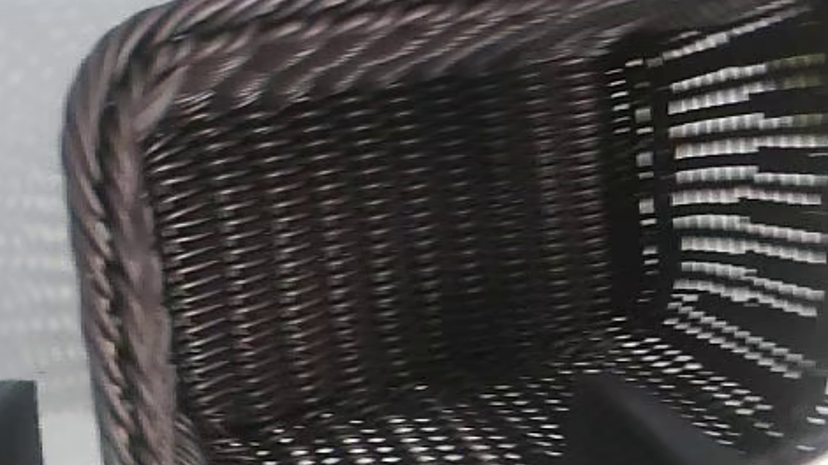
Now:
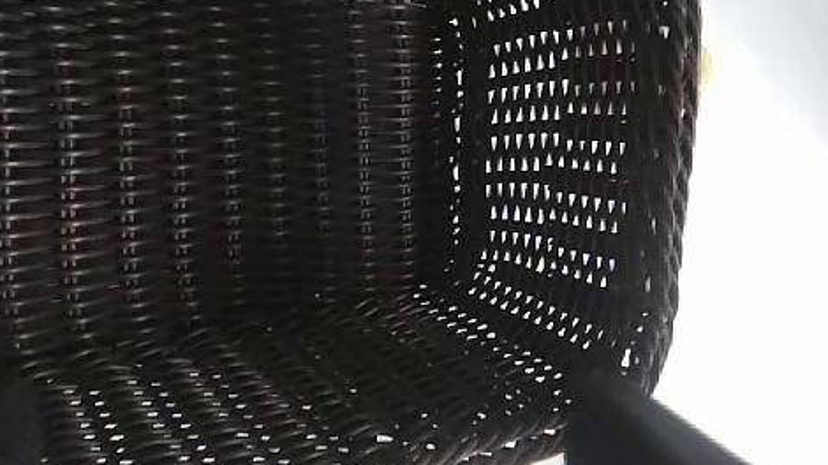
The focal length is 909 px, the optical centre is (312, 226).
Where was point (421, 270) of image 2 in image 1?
[617, 304]
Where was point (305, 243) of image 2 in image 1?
[500, 295]
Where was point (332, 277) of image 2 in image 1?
[528, 322]
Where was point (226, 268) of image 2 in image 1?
[429, 327]
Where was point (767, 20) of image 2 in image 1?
out of view
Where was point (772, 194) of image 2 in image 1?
out of view
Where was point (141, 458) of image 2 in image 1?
out of view
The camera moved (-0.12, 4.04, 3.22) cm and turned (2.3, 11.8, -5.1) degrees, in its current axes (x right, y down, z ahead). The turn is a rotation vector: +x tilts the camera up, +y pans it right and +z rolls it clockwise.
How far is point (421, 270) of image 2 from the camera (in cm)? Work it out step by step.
In image 1: (617, 304)
Lens distortion: small
Corrected for the turn = (617, 304) rotated by (-2.3, -11.8, 5.1) degrees = (411, 354)
Parallax in y = 354 - 270 = 84 px
Pixels from centre = 354 - 226 = 128 px
Depth = (focal length * move down - pixels from centre * move ahead) / parallax = (909 * 4.04 - 128 * 3.22) / 84 = (3672.36 - 412.16) / 84 = 3260.2 / 84 = 38.8 cm
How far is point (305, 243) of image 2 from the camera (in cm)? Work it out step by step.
In image 1: (500, 295)
Lens distortion: small
Corrected for the turn = (500, 295) rotated by (-2.3, -11.8, 5.1) degrees = (302, 338)
Parallax in y = 338 - 243 = 95 px
Pixels from centre = 338 - 226 = 112 px
Depth = (focal length * move down - pixels from centre * move ahead) / parallax = (909 * 4.04 - 112 * 3.22) / 95 = (3672.36 - 360.64) / 95 = 3311.72 / 95 = 34.9 cm
